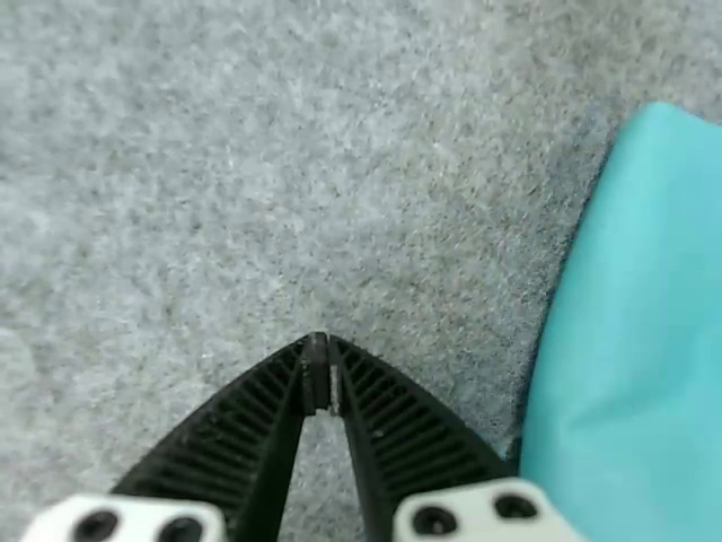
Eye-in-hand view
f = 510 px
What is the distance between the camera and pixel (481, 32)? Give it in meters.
around 0.125 m
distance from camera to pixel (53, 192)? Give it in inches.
around 4.5 in
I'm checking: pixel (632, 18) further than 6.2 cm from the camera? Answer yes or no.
yes
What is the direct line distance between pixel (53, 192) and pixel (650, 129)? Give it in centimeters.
around 14.7 cm
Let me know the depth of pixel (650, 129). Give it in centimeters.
around 13.3 cm
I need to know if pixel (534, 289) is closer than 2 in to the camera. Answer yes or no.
no
